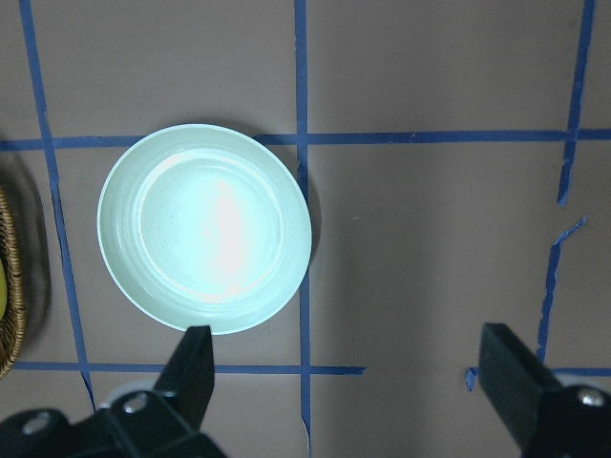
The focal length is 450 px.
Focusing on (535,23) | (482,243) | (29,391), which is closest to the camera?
(535,23)

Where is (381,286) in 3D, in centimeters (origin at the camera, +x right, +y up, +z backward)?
(6.7, -5.8, -43.7)

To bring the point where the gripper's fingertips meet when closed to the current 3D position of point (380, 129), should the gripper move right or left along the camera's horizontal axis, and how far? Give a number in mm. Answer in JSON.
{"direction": "right", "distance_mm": 49}

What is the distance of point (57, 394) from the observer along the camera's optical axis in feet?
1.597

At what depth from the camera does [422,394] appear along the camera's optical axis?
467 millimetres

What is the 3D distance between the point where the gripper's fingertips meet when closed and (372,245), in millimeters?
272

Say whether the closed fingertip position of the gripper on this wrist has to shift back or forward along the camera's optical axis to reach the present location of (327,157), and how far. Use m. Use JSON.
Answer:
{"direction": "forward", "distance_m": 0.247}

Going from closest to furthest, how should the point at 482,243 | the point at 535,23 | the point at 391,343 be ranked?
the point at 535,23 < the point at 482,243 < the point at 391,343

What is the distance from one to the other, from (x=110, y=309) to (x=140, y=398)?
1.301 ft

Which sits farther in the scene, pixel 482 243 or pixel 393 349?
pixel 393 349

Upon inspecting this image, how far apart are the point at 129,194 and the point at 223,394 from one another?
23.2cm

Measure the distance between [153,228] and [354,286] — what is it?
0.660 ft

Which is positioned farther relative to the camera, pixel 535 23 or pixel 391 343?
pixel 391 343

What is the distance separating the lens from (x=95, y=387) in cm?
48.2

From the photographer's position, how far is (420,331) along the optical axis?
44.8 centimetres

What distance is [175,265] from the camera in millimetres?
433

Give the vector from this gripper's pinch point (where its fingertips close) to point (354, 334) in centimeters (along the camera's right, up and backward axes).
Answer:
(3.1, -7.0, -29.3)

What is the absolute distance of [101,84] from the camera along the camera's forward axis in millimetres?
399

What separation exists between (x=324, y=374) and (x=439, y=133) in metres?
0.267

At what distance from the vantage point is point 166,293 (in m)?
0.435

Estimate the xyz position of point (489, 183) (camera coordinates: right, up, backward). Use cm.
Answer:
(16.0, 4.0, -40.6)

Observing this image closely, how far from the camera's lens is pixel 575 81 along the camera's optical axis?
0.381 m

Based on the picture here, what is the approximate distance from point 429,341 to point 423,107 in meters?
0.229

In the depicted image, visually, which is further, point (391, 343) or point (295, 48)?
point (391, 343)

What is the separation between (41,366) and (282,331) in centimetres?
26.5

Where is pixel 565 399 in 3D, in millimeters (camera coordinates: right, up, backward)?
(58, -40, -103)

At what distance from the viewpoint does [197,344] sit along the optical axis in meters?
0.128
